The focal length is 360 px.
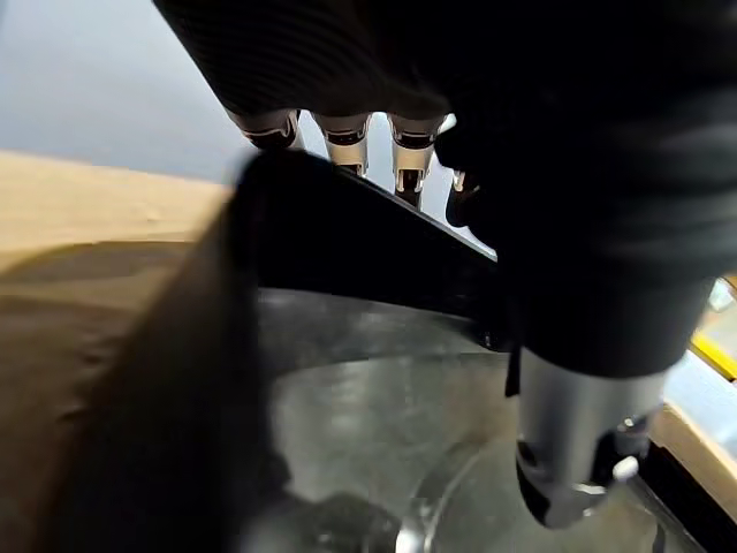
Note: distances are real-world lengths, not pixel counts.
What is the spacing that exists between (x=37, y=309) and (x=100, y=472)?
0.078 meters

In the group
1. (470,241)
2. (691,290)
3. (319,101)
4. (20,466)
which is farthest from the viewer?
(470,241)

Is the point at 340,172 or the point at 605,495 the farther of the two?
the point at 340,172

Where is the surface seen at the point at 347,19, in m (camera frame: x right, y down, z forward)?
(-0.005, -0.047, 0.061)

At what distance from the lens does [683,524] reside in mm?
187

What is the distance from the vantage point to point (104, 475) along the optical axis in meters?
0.113

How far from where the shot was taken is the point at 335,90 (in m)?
0.079

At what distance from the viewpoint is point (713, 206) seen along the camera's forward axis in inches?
1.87

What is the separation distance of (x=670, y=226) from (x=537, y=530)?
0.167 m

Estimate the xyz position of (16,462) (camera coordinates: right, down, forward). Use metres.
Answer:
(-0.118, 0.054, 0.116)

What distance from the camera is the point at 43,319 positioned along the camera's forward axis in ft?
0.470

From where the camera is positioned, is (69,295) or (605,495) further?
(69,295)

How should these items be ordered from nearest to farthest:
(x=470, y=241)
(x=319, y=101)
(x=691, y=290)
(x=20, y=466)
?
1. (x=691, y=290)
2. (x=319, y=101)
3. (x=20, y=466)
4. (x=470, y=241)

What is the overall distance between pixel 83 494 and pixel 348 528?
89 mm

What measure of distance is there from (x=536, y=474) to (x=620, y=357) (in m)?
0.042

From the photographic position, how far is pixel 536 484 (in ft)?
0.293

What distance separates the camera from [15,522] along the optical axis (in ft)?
0.356

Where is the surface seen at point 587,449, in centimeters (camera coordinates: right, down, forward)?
(4.5, 3.2, 7.7)

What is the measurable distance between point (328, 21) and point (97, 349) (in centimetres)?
14.9

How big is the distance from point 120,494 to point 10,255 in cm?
12.2

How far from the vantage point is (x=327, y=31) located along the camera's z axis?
0.065 meters

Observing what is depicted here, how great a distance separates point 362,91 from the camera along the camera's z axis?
7.8cm
